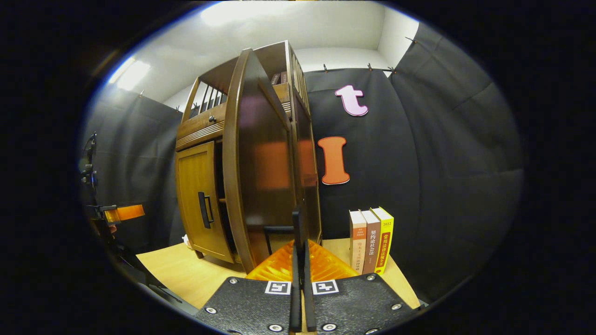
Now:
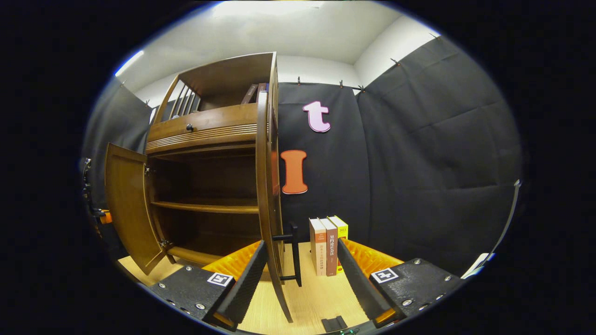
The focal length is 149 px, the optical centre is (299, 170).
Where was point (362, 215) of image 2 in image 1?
[411, 206]
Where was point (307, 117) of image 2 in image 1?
[341, 102]
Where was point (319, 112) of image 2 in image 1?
[353, 96]
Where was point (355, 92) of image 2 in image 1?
[386, 74]
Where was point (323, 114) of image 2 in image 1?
[358, 98]
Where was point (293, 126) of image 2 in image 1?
[328, 112]
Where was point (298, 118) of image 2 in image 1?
[332, 104]
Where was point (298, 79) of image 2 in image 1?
[324, 66]
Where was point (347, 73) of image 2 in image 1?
[373, 58]
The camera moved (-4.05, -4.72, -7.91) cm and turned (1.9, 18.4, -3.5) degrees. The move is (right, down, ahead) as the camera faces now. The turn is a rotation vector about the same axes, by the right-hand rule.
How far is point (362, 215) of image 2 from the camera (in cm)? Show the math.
In image 1: (411, 206)
Lens distortion: too large to triangulate
Estimated depth ≈ 101.0 cm
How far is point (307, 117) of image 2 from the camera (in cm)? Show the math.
In image 1: (341, 102)
Lens distortion: too large to triangulate
Estimated depth ≈ 108.0 cm
